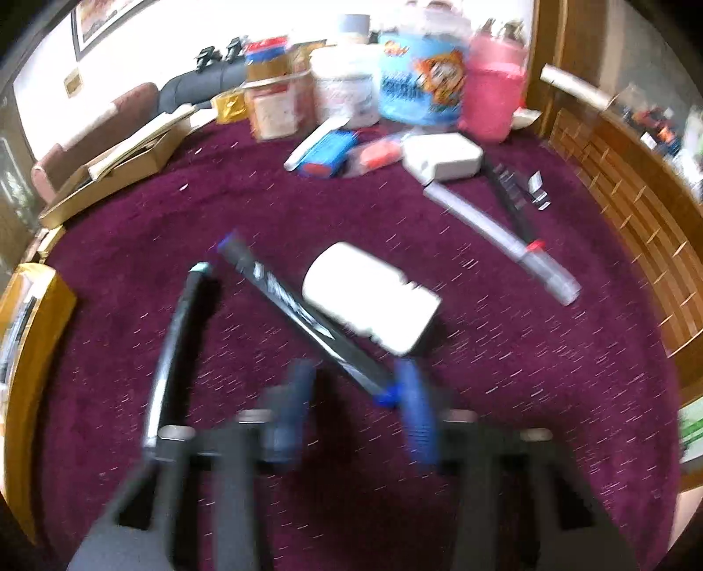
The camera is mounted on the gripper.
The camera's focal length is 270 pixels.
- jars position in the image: <418, 74>
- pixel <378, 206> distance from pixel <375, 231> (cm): 3
